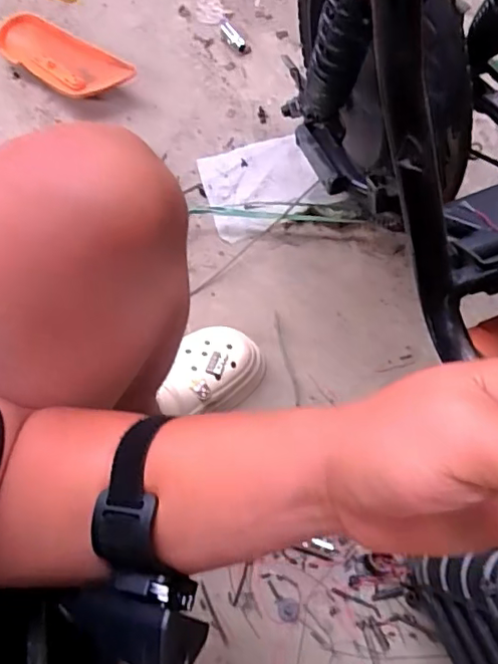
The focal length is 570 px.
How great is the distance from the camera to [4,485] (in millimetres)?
315

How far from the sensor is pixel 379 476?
0.207 m

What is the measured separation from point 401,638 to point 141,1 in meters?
1.173

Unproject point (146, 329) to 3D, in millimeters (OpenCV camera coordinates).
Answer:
(-68, -1, 377)

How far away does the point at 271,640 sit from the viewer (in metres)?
0.678

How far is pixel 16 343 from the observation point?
0.335 meters

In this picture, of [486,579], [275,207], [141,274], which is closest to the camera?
[141,274]

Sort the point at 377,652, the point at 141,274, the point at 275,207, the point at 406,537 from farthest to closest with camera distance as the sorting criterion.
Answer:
the point at 275,207 > the point at 377,652 > the point at 141,274 > the point at 406,537

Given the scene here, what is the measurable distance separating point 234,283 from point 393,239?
0.837 feet

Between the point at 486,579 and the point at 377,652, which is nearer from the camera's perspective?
the point at 486,579

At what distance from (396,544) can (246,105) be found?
35.35 inches

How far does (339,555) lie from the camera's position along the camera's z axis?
70.4 centimetres

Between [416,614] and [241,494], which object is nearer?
[241,494]

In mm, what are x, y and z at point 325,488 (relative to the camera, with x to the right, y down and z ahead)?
(32, 64, 235)

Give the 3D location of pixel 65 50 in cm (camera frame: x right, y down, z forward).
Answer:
(-33.4, -51.2, 103.6)

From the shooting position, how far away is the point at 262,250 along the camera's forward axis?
886mm

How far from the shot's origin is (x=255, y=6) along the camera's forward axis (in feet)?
3.523

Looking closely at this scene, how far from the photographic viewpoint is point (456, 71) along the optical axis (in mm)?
551

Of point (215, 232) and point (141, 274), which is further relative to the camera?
point (215, 232)

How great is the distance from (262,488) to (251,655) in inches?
20.69

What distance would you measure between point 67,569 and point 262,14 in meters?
1.063

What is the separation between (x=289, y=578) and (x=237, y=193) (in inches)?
23.04

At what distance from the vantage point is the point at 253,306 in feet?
2.775
